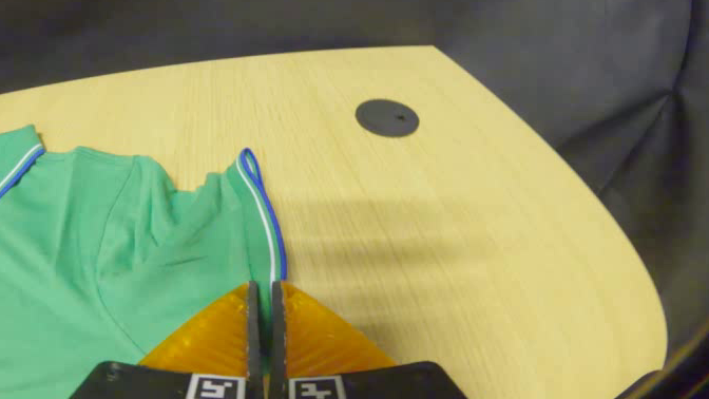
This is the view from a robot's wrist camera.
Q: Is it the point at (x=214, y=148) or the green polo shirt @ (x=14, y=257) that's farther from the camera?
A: the point at (x=214, y=148)
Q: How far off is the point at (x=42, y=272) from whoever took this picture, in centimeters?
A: approximately 12.1cm
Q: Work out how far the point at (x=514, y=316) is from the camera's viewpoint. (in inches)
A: approximately 6.7in
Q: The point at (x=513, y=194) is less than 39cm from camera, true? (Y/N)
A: Y
